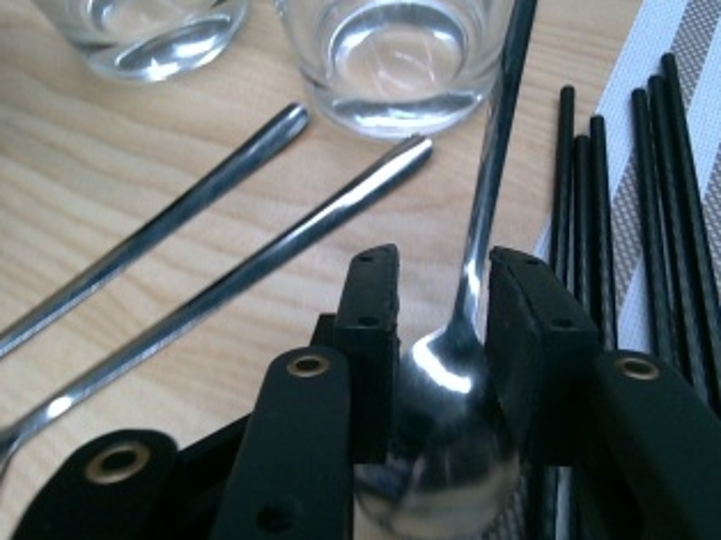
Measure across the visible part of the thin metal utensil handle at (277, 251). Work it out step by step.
Physical size ≈ 13.5 cm
Endpoints: (10, 445), (431, 140)
Size in pixels = √((431 − 10)² + (445 − 140)²) = 520 px
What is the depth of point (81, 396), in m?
0.124
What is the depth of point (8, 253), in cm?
14.4
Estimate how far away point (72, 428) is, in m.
0.122
